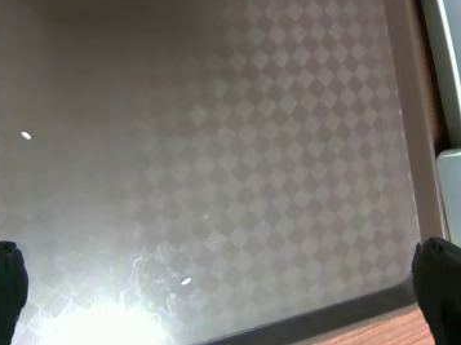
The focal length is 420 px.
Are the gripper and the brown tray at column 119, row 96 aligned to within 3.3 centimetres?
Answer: No.
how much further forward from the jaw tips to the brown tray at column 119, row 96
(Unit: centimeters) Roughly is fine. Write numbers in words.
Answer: Eighteen centimetres.
